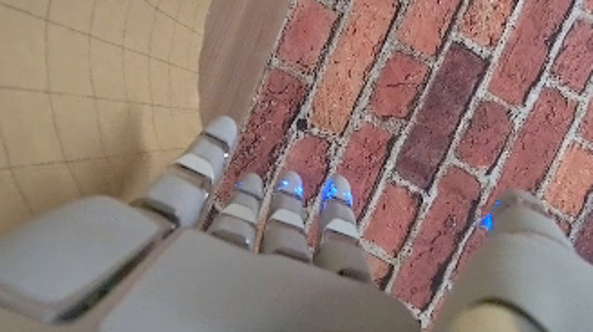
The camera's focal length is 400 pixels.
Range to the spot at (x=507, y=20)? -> about 51.4 centimeters
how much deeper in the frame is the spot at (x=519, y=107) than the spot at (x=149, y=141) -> about 30.3 centimeters
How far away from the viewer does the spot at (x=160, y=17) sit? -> about 23.4 centimeters
